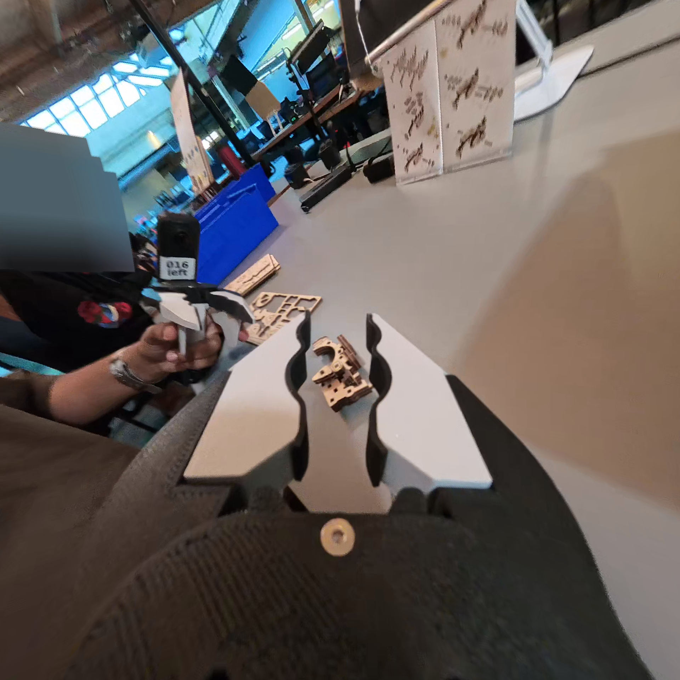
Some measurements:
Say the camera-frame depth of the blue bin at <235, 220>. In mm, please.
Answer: 650 mm.
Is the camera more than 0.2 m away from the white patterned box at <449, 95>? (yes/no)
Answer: Yes.
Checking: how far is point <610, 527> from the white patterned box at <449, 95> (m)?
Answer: 0.457 m.
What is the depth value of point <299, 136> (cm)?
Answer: 245.5 cm.
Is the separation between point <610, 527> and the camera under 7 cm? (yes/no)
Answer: No.
